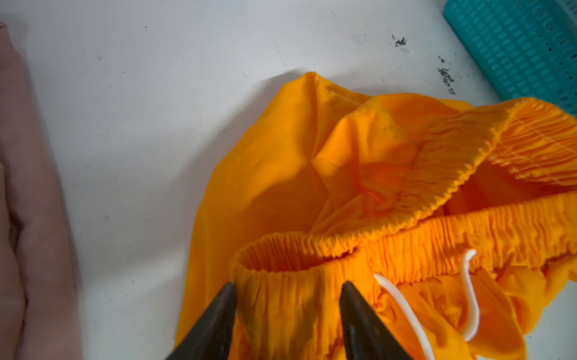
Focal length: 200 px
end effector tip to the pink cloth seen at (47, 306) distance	6.2 inches.
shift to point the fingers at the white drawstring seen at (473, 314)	4.7 inches to the right and 1.7 inches down.
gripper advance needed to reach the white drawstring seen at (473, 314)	0.6 inches.
